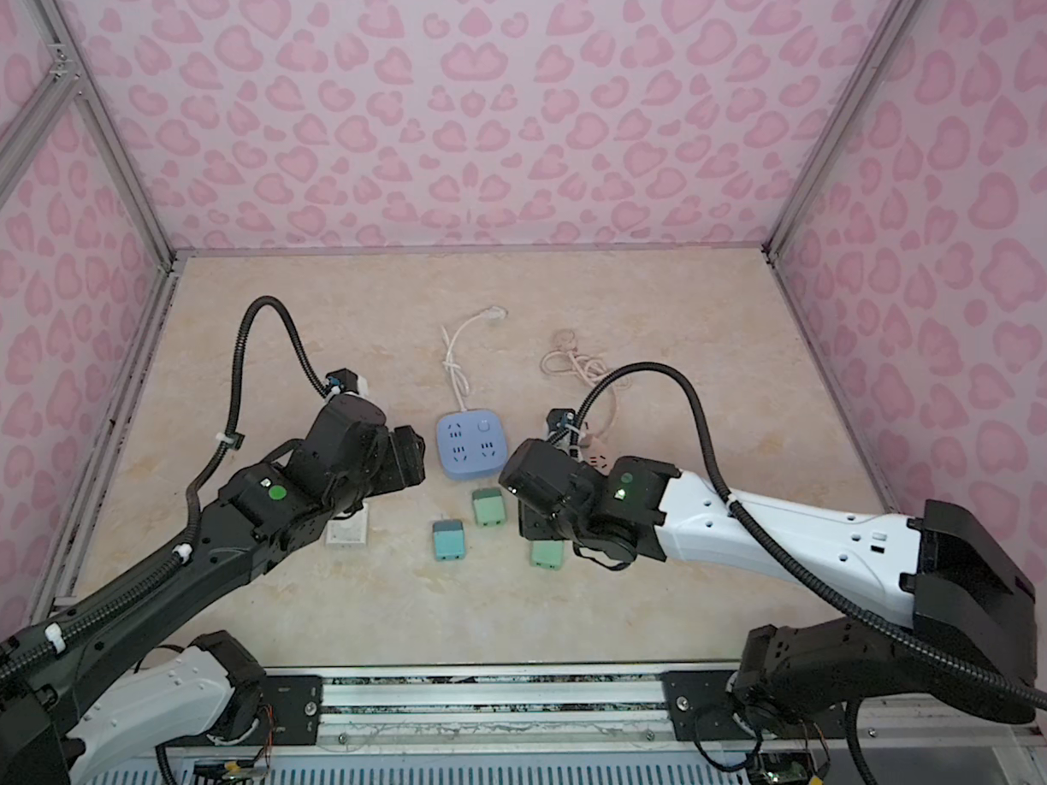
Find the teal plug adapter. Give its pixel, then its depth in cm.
(450, 539), 86.2 cm
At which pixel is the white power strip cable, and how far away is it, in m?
(493, 313), 1.112 m
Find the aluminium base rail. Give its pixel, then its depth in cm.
(548, 717), 75.4 cm
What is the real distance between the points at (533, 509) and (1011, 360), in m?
0.64
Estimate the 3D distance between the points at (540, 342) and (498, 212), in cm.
27.1
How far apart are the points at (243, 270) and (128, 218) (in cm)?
21.8
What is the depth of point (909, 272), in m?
0.94
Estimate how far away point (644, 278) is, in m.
1.19
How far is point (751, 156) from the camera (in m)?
1.11
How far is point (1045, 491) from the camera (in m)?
0.73
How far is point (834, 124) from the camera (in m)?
1.04
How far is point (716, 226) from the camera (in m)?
1.24
